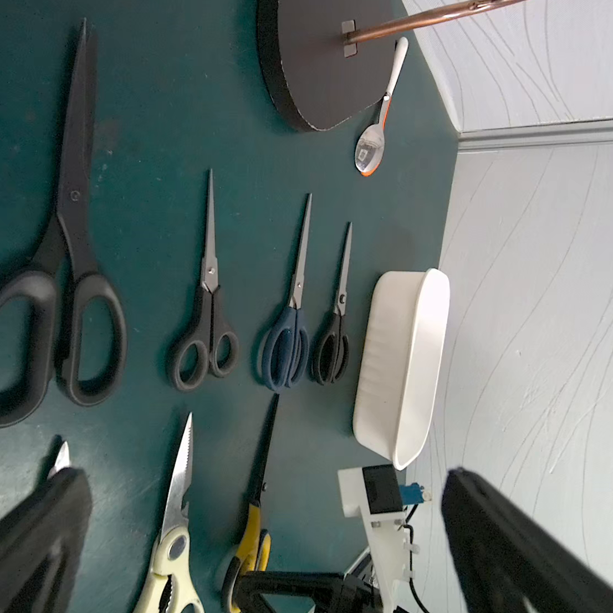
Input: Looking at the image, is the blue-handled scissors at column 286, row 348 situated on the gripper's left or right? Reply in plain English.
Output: Looks like right.
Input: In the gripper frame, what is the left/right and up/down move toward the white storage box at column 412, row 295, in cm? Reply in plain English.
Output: Aligning the claw with the white storage box at column 412, row 295 in the tool frame takes 17.5 cm to the right and 13.1 cm down.
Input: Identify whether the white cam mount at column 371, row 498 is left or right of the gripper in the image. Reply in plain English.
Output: Right for the white cam mount at column 371, row 498.
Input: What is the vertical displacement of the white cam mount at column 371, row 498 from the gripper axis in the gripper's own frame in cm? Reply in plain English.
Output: Offset is 18.9 cm down.
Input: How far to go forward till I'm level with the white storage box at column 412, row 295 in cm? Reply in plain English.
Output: 33.3 cm from the fingertips.
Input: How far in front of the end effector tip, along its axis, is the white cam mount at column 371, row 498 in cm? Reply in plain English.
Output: Approximately 12.8 cm.
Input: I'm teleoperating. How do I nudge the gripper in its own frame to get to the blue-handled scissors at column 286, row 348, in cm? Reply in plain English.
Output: It's 1.7 cm to the right, 11.2 cm down and 20.8 cm forward.
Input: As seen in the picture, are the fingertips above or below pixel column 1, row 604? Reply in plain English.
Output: The fingertips appear above pixel column 1, row 604 in the picture.
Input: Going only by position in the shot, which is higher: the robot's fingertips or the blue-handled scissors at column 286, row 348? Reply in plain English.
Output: The blue-handled scissors at column 286, row 348 is higher in the shot.
